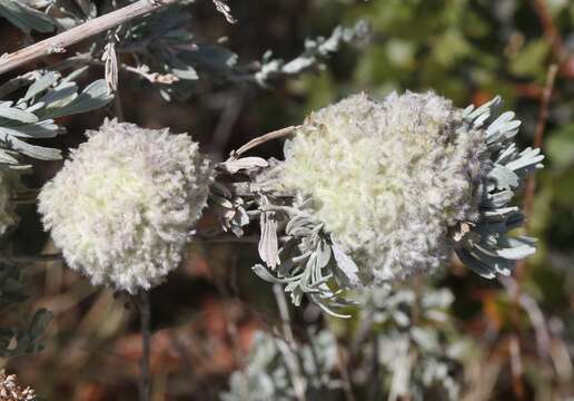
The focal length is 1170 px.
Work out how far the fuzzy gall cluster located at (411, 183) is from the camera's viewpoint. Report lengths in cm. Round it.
about 20 centimeters
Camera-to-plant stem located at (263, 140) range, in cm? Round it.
about 22 centimeters
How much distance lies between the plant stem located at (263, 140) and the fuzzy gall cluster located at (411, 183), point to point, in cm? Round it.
about 4 centimeters
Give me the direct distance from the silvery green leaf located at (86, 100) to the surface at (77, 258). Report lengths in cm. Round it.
about 3 centimeters
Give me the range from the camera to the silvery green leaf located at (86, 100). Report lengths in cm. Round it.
about 22 centimeters
